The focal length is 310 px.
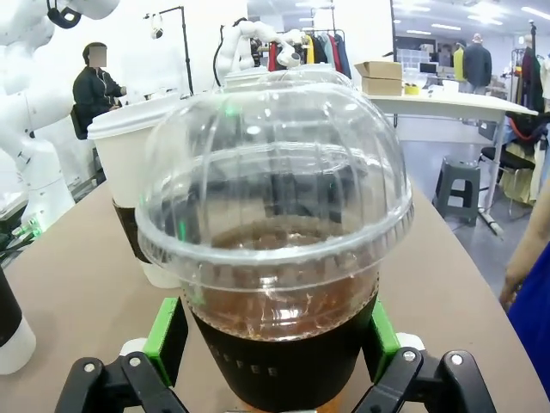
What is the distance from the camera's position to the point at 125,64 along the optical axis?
2224mm

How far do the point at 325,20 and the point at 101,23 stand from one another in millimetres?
3185

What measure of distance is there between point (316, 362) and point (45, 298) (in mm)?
320

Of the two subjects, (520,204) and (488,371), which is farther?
(520,204)

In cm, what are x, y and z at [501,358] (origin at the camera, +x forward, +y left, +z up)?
(17.0, -16.8, -10.7)

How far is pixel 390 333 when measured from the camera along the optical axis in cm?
10.3

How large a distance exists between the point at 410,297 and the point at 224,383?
0.547 feet

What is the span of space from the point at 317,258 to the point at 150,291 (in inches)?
9.83

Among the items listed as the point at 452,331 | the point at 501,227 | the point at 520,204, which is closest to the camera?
the point at 452,331

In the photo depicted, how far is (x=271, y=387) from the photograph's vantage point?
0.111 meters

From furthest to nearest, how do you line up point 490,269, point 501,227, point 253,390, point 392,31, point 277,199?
point 392,31 → point 501,227 → point 490,269 → point 253,390 → point 277,199

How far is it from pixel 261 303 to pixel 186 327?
6.6cm

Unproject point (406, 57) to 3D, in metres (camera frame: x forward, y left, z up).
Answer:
(4.593, -2.247, 2.700)

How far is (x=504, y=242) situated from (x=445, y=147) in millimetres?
2262

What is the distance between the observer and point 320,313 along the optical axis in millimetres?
90

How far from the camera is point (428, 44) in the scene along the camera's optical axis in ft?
14.665

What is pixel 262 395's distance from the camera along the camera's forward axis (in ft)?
0.386

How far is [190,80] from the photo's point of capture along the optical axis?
235.1 cm

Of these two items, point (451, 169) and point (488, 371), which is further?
point (451, 169)

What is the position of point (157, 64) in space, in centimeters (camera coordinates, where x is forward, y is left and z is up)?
(223.5, 96.9, 122.9)

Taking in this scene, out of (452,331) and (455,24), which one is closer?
(452,331)

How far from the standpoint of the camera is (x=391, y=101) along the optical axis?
57.74 inches

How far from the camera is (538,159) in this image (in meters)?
1.815
